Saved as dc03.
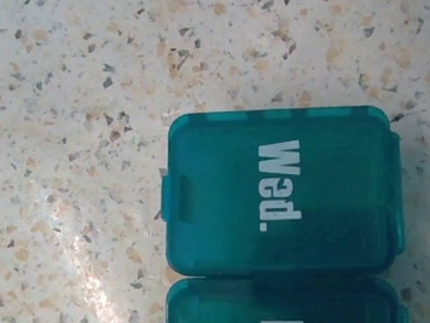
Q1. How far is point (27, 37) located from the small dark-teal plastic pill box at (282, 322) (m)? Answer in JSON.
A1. {"estimate_m": 0.095}

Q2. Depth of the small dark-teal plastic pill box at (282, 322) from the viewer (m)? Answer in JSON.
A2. {"estimate_m": 0.073}

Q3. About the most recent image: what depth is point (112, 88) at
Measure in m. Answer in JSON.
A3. {"estimate_m": 0.118}

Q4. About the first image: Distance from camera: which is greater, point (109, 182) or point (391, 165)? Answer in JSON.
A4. {"estimate": "point (109, 182)"}

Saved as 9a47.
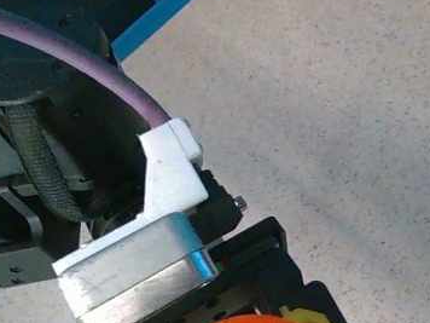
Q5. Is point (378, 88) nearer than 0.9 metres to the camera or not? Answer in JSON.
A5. {"estimate": true}

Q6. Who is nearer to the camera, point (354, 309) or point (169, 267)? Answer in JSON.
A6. {"estimate": "point (169, 267)"}

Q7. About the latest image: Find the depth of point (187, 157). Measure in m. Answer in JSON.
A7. {"estimate_m": 0.156}

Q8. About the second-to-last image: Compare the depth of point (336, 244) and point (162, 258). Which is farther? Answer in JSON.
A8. {"estimate": "point (162, 258)"}

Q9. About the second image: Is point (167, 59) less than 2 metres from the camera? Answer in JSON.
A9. {"estimate": true}

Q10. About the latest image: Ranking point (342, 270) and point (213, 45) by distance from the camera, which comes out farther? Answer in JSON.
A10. {"estimate": "point (213, 45)"}

